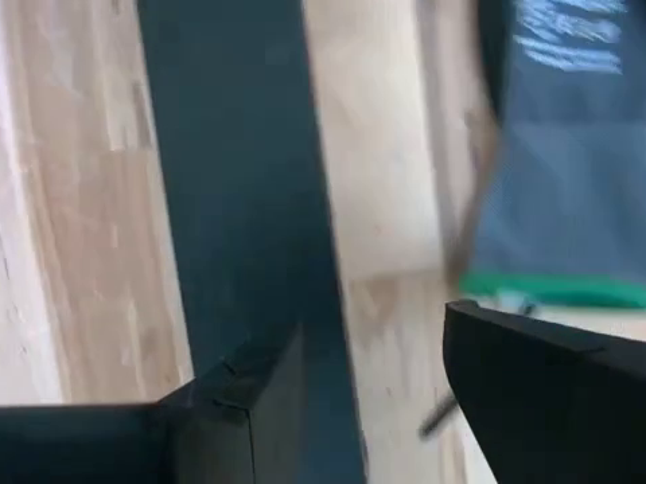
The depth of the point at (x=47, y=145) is 18 centimeters.
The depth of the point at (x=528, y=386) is 7 centimeters.
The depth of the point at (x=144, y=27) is 18 centimeters.
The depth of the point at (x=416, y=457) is 19 centimeters.
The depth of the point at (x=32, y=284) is 19 centimeters.
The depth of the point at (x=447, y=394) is 19 centimeters.
